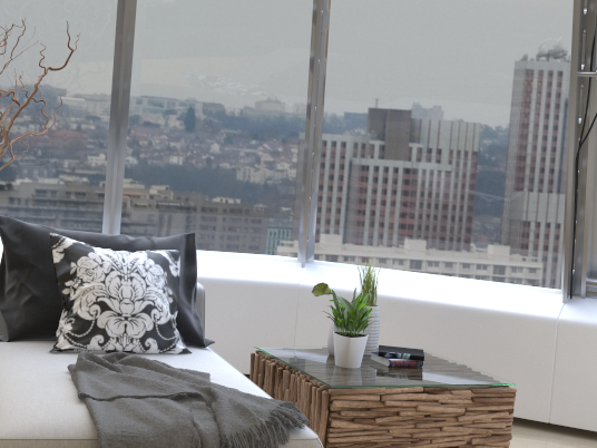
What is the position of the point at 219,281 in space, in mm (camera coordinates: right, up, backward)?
(-482, -351, -6033)

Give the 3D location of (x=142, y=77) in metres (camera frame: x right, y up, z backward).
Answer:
(-0.97, 0.91, -6.08)

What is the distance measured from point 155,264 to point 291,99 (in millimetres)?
2027

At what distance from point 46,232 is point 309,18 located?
7.55 ft

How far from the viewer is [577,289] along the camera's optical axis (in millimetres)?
5916

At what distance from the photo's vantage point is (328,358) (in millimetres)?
4860

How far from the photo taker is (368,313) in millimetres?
4704

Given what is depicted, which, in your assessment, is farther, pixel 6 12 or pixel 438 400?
pixel 6 12

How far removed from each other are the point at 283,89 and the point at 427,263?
1422mm

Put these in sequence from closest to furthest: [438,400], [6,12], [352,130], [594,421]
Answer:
[438,400] < [594,421] < [6,12] < [352,130]

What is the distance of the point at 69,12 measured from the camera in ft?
19.3

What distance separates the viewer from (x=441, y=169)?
6.07 m

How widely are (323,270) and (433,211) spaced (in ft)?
2.56

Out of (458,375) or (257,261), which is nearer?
(458,375)

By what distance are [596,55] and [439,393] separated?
202cm

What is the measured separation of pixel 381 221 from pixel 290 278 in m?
0.70

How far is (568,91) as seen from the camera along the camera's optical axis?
18.5 ft

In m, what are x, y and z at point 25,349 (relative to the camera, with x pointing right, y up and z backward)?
(-1.20, -0.55, -4.27)

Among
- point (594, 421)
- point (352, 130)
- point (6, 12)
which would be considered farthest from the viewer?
point (352, 130)

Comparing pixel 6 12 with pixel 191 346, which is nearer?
pixel 191 346

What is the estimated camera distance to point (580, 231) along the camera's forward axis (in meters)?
5.81

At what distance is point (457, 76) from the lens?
5863 millimetres

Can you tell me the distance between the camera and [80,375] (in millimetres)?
3677
